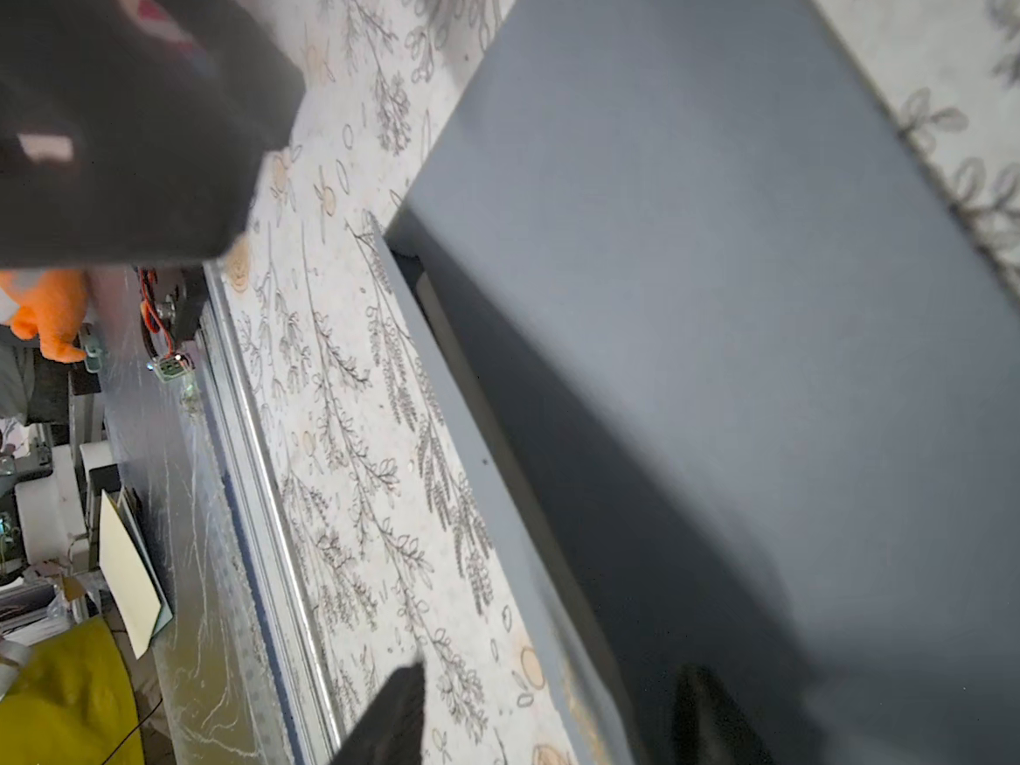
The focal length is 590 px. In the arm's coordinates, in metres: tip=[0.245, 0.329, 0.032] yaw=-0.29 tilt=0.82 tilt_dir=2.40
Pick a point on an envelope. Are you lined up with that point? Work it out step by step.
Envelope: at (806, 246)
Where the gripper would land, going straight down: (639, 635)
Error right in the picture ≈ 0.028 m
Error up in the picture ≈ 0.067 m
Picture right, in the arm's axes = (cos(yaw), sin(yaw)) = (cos(-0.29), sin(-0.29)) = (0.958, -0.286)
Picture up, in the arm's axes = (-sin(yaw), cos(yaw)) = (0.286, 0.958)
Move = error right × picture right + error up × picture up = 0.028 × (0.958, -0.286) + 0.067 × (0.286, 0.958) = (0.046, 0.056) m
Target = tip + move = (0.245, 0.329) + (0.046, 0.056) = (0.291, 0.385) m
Distance to move = √(0.046² + 0.056²) = 0.072 m
Lined up (within 0.02 m)? 0.072 ≥ 0.02, so no
